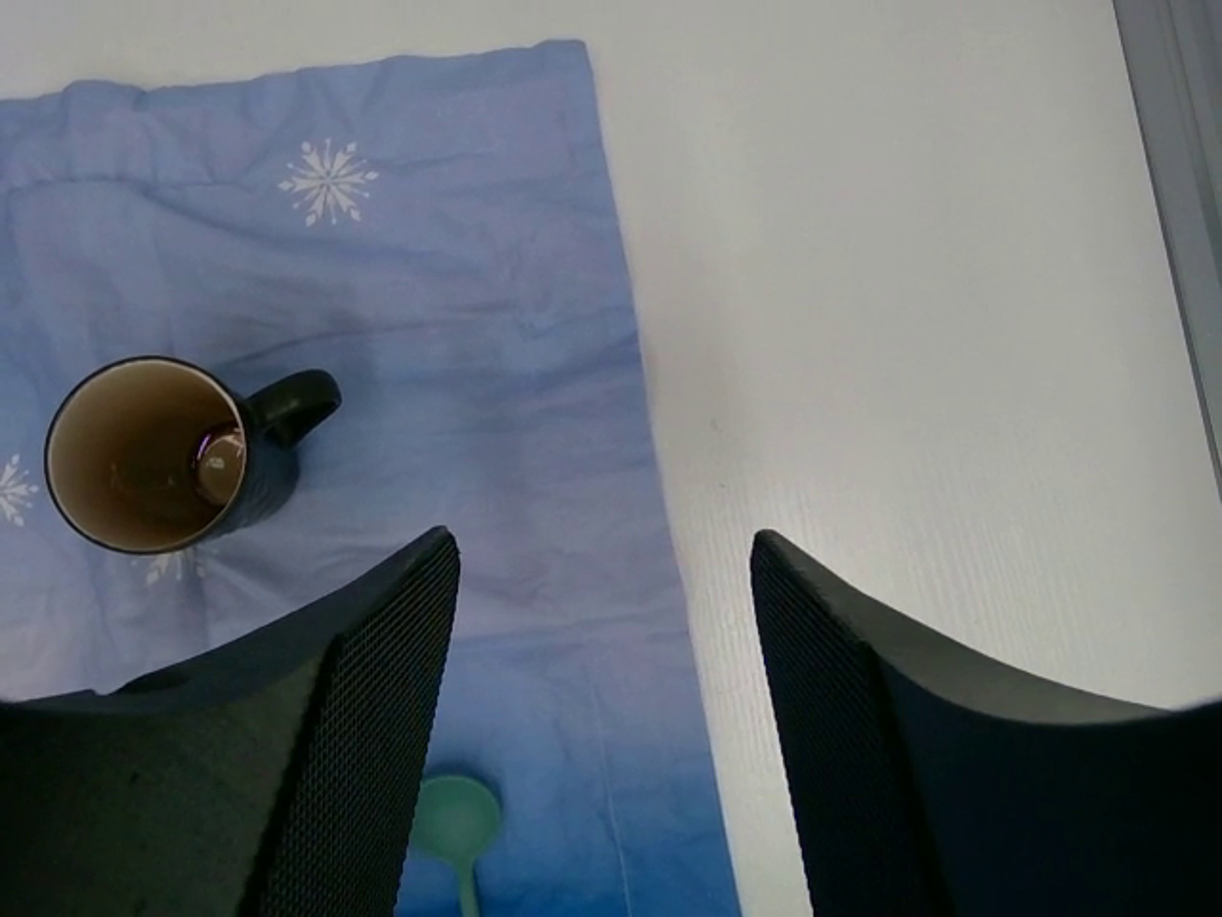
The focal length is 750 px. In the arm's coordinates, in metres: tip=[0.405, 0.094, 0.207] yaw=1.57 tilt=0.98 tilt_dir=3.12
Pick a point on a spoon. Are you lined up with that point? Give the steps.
Spoon: pixel (455, 826)
Where the gripper would land if lowered straight down: (595, 541)
Gap right in the image ≈ -0.059 m
Gap up in the image ≈ -0.122 m
Image right, in the arm's axes = (cos(yaw), sin(yaw)) = (cos(1.57), sin(1.57)) = (0.001, 1.000)
Image up, in the arm's axes = (-sin(yaw), cos(yaw)) = (-1.000, 0.001)
Move = gap right × image right + gap up × image up = -0.059 × (0.001, 1.000) + (-0.122) × (-1.000, 0.001) = (0.122, -0.059) m
Goal = tip + move = (0.405, 0.094) + (0.122, -0.059) = (0.527, 0.035) m
Length of the move = √(0.122² + (-0.059)²) = 0.136 m
Lined up (within 0.02 m)? 0.136 ≥ 0.02, so no
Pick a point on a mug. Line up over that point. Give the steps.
Mug: pixel (163, 459)
Where the gripper would land if lowered straight down: (595, 541)
Gap right in the image ≈ -0.173 m
Gap up in the image ≈ 0.032 m
Image right, in the arm's axes = (cos(yaw), sin(yaw)) = (cos(1.57), sin(1.57)) = (0.001, 1.000)
Image up, in the arm's axes = (-sin(yaw), cos(yaw)) = (-1.000, 0.001)
Move = gap right × image right + gap up × image up = -0.173 × (0.001, 1.000) + 0.032 × (-1.000, 0.001) = (-0.032, -0.173) m
Goal = tip + move = (0.405, 0.094) + (-0.032, -0.173) = (0.373, -0.079) m
Length of the move = √((-0.032)² + (-0.173)²) = 0.176 m
Lined up before moving (within 0.02 m)? 0.176 ≥ 0.02, so no
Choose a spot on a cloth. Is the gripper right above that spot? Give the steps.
Cloth: pixel (396, 224)
Where the gripper would land if lowered straight down: (595, 541)
Gap right in the image ≈ -0.091 m
Gap up in the image ≈ 0.143 m
Image right, in the arm's axes = (cos(yaw), sin(yaw)) = (cos(1.57), sin(1.57)) = (0.001, 1.000)
Image up, in the arm's axes = (-sin(yaw), cos(yaw)) = (-1.000, 0.001)
Move = gap right × image right + gap up × image up = -0.091 × (0.001, 1.000) + 0.143 × (-1.000, 0.001) = (-0.143, -0.091) m
Goal = tip + move = (0.405, 0.094) + (-0.143, -0.091) = (0.262, 0.003) m
Length of the move = √((-0.143)² + (-0.091)²) = 0.169 m
Lined up (within 0.02 m)? 0.169 ≥ 0.02, so no
